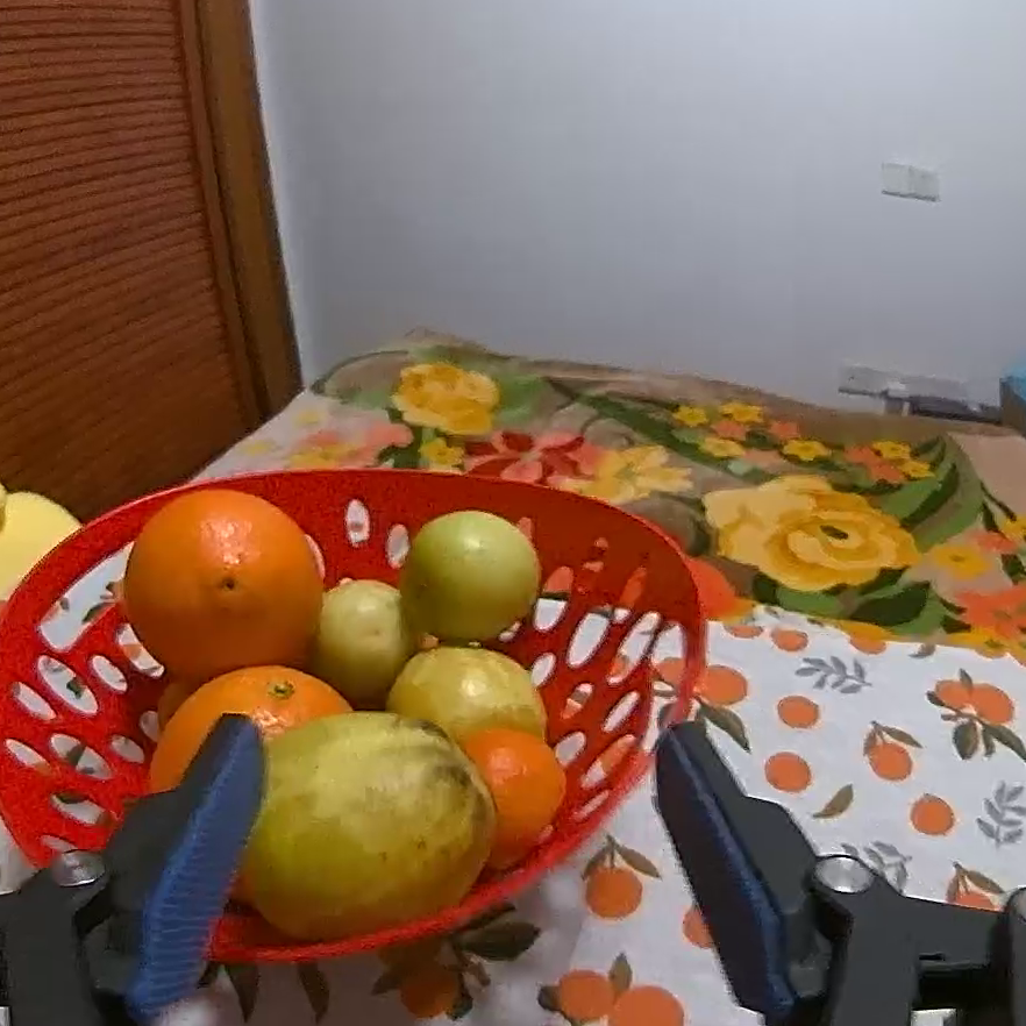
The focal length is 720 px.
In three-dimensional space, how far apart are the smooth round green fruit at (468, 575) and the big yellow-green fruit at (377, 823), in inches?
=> ~5.1 in
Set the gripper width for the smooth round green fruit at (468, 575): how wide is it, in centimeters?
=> ~5.4 cm
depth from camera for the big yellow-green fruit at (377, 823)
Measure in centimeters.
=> ~14.5 cm
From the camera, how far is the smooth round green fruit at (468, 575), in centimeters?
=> ~26.4 cm
